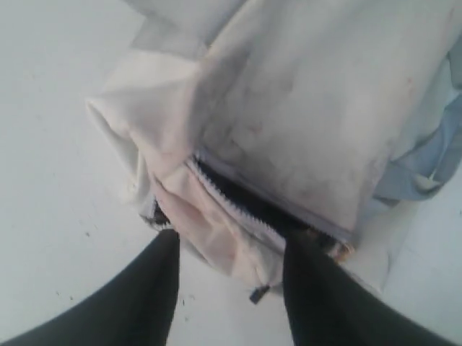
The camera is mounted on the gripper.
### Looking at the image, how far left or right of the fingertips is the light grey strap at pixel column 416, row 176?
right 0.196 m

### What's the approach distance from the fingertips to the light grey strap at pixel column 416, row 176?
approximately 0.249 m

